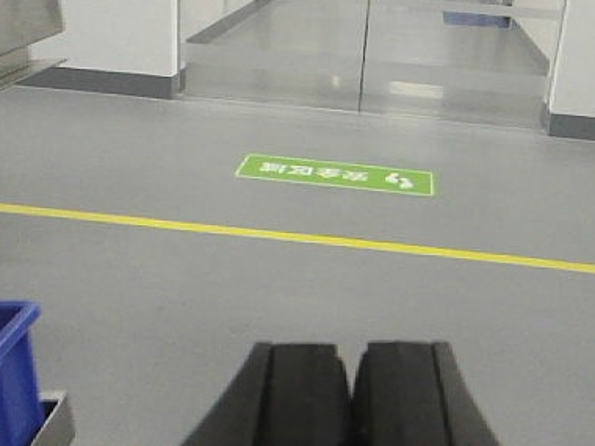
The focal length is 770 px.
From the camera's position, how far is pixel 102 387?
168.8cm

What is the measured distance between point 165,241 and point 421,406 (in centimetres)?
228.4

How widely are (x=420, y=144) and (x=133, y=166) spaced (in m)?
1.234

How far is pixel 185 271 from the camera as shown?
85.69 inches

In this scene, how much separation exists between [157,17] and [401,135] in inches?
51.54

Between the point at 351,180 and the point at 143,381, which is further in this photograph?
the point at 351,180

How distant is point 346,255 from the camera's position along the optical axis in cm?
230.4

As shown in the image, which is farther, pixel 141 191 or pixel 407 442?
pixel 141 191

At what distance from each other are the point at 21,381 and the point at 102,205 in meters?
1.698

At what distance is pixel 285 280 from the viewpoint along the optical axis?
2.141 meters

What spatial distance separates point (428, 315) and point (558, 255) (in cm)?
61.6

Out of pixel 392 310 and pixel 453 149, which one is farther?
pixel 453 149

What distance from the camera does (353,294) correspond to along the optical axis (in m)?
2.079

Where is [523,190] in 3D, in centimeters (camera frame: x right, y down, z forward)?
(86.6, -12.4, 290.3)

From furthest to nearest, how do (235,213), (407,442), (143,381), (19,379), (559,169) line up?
(559,169) > (235,213) > (143,381) > (19,379) > (407,442)

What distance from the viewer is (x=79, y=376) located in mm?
1721

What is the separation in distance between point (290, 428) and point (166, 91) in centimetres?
384.1

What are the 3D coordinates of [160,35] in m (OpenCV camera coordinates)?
(-0.662, -0.912, 3.728)

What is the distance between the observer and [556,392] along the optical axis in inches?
68.15

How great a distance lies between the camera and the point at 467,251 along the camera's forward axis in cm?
236.9

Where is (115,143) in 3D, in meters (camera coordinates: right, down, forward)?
(-0.747, -0.330, 3.204)

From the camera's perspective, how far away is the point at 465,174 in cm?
302.7

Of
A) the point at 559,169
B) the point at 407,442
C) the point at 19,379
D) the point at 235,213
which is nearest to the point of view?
the point at 407,442
